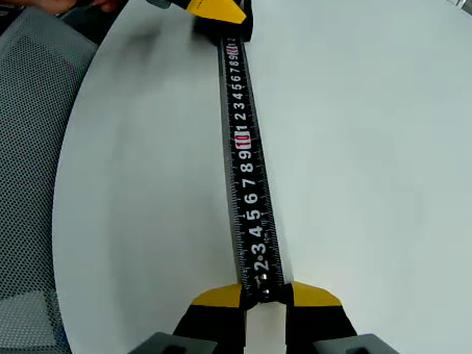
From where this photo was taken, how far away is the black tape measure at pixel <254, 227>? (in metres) 0.116 metres
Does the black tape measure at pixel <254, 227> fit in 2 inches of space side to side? Yes
